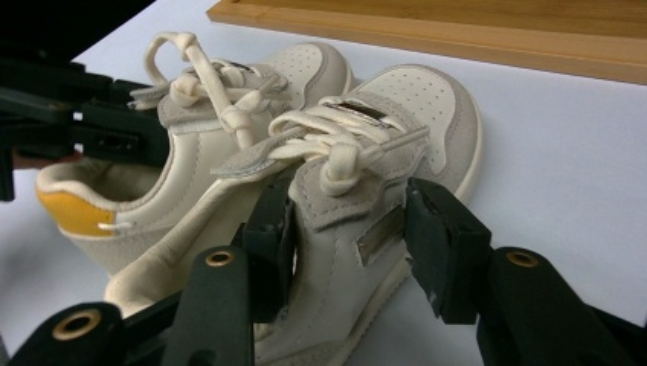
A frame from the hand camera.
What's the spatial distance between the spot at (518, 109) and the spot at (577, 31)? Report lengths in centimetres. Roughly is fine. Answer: 6 centimetres
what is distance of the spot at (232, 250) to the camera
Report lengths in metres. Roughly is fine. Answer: 0.07 metres
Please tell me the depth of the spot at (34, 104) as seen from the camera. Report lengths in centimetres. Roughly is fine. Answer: 12 centimetres
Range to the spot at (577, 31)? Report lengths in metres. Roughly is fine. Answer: 0.18 metres
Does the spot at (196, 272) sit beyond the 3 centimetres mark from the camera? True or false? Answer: true
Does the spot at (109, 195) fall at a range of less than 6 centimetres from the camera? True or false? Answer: false
